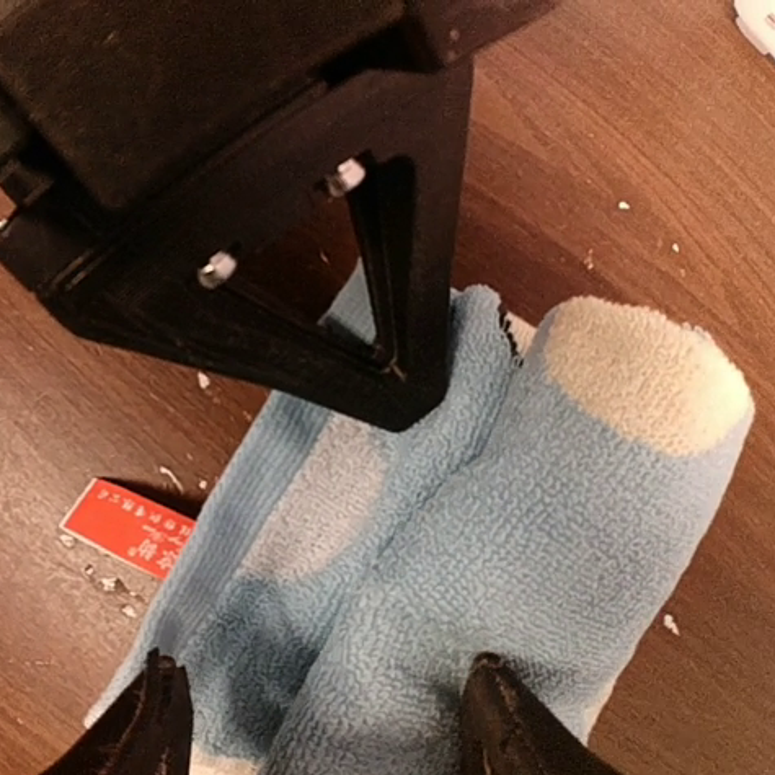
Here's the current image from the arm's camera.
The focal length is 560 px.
> tool tip to the orange tag at (116, 521), distance please
Report lengths in centimetres. Answer in JSON.
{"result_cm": 6.3}
> Test item: indicate whether the blue towel at (526, 529) is located left or right of the gripper. Answer in JSON.
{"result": "right"}
> How far forward is the blue towel at (526, 529), measured from the fingertips along where the gripper points? Report lengths in centimetres. Answer in JSON.
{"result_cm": 1.2}
> Homework: in the wrist camera image, how far above or below the gripper axis is the blue towel at (526, 529)? Report lengths in centimetres. Answer in JSON. Use signs: + is down.
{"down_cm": -2.7}
